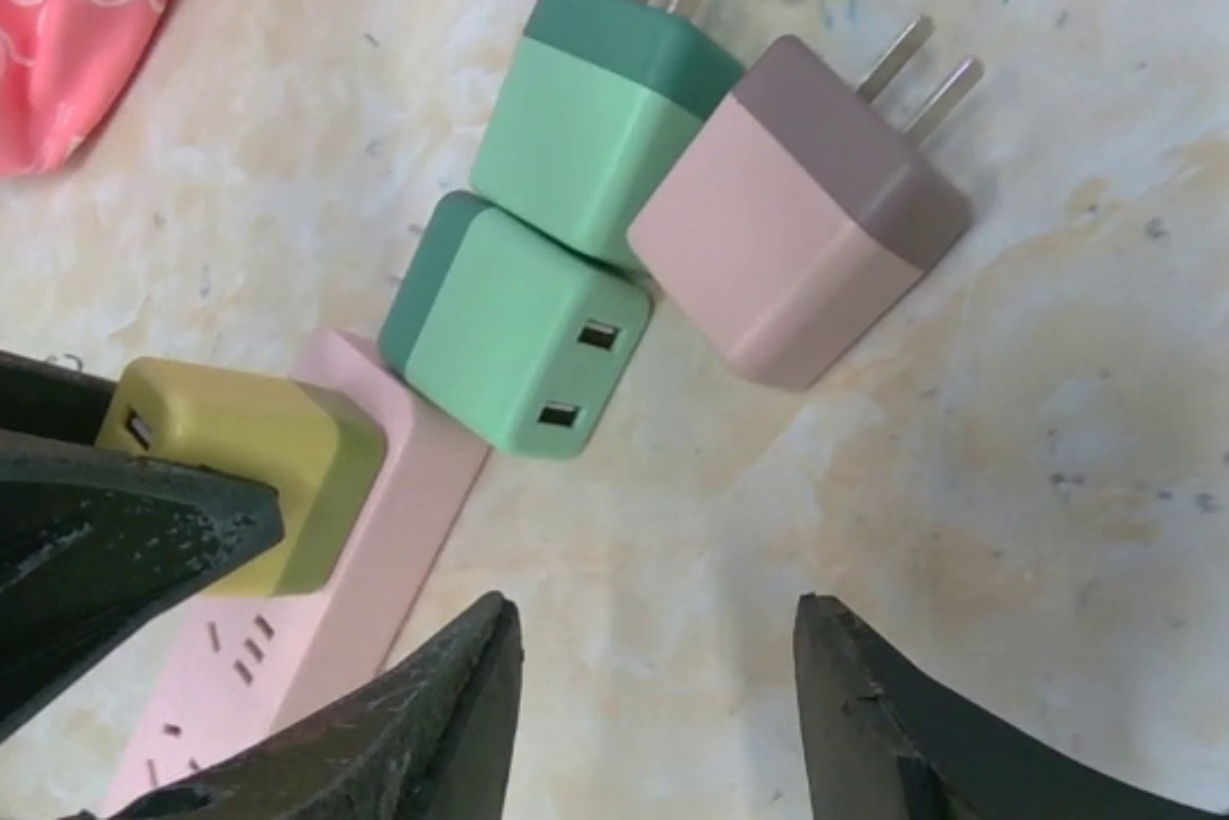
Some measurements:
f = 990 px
If the teal plug near (x=516, y=321) were slid straight toward the yellow plug near (x=269, y=430), would it move left or right across the image?
Left.
Is it wrong to say that the teal plug near (x=516, y=321) sits right of the yellow plug near (x=269, y=430) from the camera's point of view?
No.
